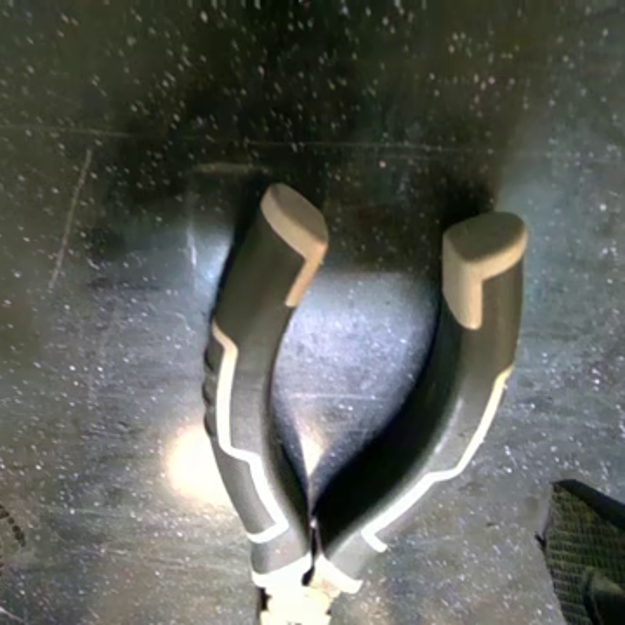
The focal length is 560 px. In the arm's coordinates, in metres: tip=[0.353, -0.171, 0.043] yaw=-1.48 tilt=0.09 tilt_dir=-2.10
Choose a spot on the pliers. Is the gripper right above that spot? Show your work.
Pliers: at (315, 549)
Going straight down, the gripper lands at: (258, 438)
Offset right in the picture ~ 0.014 m
Offset up in the picture ~ -0.047 m
Picture right, in the arm's axes = (cos(yaw), sin(yaw)) = (cos(-1.48), sin(-1.48)) = (0.091, -0.996)
Picture up, in the arm's axes = (-sin(yaw), cos(yaw)) = (0.996, 0.091)
Move = offset right * picture right + offset up * picture up = 0.014 * (0.091, -0.996) + (-0.047) * (0.996, 0.091) = (-0.046, -0.018) m
New position = tip + move = (0.353, -0.171) + (-0.046, -0.018) = (0.307, -0.189) m
Distance to move = sqrt((-0.046)**2 + (-0.018)**2) = 0.049 m
Lined up (within 0.02 m)? 0.049 >= 0.02, so no
